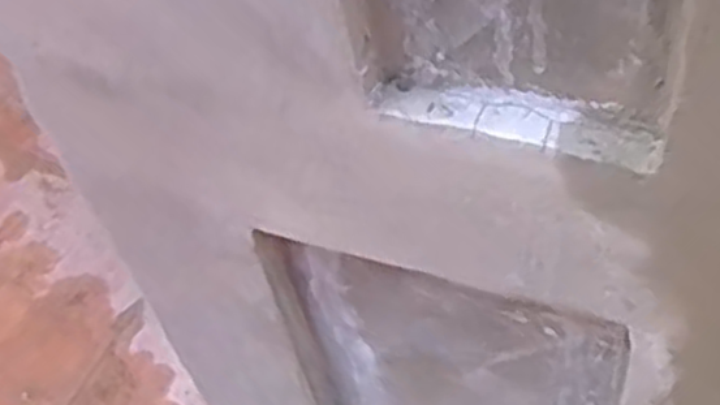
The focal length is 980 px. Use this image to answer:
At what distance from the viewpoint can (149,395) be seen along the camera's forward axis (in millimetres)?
1133

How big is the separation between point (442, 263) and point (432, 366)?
0.13m

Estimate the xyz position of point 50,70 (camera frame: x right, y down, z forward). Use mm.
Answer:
(-123, -52, 403)

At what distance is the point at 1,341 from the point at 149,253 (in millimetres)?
808

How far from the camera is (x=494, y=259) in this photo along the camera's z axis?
402mm

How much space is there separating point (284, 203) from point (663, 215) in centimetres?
16.7

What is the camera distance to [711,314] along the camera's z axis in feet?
1.22

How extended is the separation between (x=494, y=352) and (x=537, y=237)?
13.4 cm

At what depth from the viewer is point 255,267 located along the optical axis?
482 millimetres

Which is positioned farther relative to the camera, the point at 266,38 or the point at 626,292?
the point at 626,292

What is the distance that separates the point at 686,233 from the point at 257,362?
11.87 inches

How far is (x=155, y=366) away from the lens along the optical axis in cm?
115.5

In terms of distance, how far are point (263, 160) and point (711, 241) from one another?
0.583 ft

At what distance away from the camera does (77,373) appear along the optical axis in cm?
116.9

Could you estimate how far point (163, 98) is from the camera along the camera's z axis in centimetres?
39.3

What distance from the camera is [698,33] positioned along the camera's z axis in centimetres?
26.8

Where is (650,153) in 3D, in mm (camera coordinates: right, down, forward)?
(98, -17, 326)

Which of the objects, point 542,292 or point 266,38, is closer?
point 266,38

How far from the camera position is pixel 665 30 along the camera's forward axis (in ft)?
0.96

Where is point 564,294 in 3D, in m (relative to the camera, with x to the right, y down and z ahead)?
(0.085, 0.038, 0.402)
